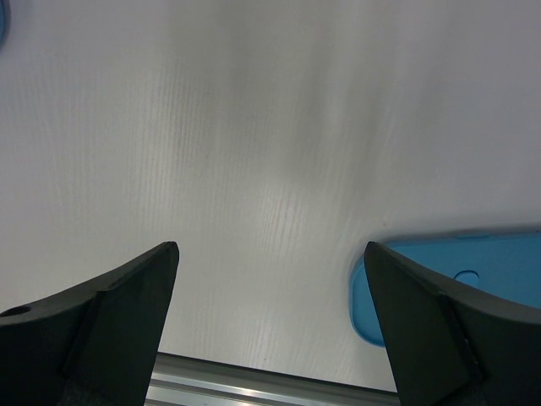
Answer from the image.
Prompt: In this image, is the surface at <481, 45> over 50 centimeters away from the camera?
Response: no

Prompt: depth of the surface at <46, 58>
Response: roughly 22.3 centimeters

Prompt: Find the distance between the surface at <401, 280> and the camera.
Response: roughly 10.6 centimeters

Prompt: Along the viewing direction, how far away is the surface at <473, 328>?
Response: roughly 6.9 centimeters

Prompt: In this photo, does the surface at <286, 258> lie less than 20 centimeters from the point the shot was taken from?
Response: no

